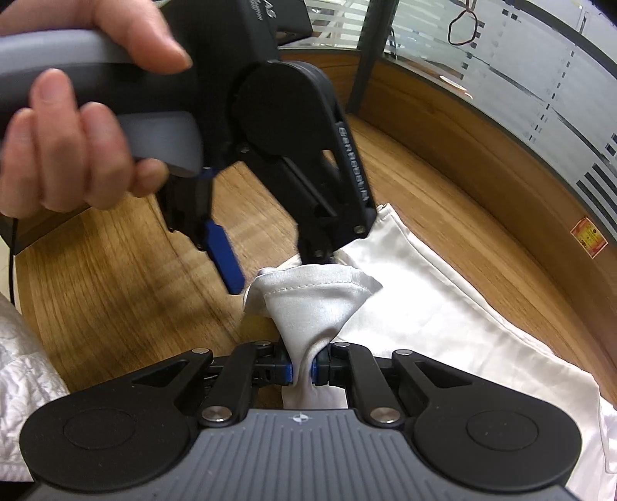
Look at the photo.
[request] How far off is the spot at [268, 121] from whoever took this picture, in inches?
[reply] ~4.5 in
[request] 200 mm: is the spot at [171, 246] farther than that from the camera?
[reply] yes
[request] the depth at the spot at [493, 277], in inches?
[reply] ~12.8 in
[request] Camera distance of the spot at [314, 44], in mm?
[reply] ~361 mm
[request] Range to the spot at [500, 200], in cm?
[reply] ~37.2 cm
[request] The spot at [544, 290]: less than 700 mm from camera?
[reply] yes
